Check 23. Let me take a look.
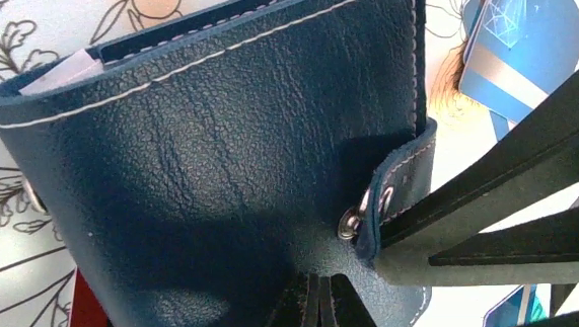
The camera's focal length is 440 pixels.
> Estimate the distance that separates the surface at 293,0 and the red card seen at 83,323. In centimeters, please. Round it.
7 cm
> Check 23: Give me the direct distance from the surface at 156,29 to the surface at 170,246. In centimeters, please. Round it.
4 cm
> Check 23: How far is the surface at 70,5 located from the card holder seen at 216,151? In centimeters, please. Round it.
3 cm
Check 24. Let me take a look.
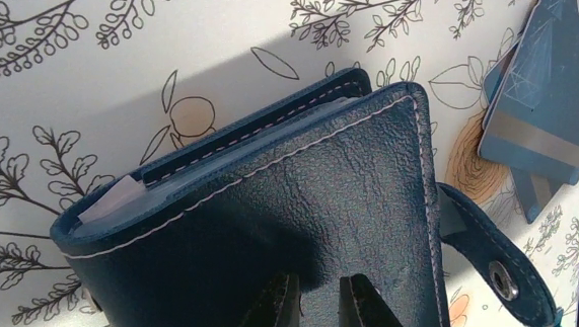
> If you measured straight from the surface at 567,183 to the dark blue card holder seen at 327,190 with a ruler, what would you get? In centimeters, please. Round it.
16 cm
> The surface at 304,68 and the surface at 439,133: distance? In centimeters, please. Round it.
6 cm
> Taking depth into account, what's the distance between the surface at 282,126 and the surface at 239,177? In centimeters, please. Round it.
2 cm
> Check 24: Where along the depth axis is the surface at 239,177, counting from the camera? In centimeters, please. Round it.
8 cm
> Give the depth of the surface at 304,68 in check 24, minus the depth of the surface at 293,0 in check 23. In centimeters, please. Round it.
3 cm
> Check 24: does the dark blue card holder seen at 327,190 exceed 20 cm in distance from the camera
no
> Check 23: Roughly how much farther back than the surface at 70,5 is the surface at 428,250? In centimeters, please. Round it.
3 cm
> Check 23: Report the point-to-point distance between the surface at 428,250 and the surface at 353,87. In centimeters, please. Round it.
5 cm
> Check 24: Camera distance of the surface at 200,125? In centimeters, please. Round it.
9 cm
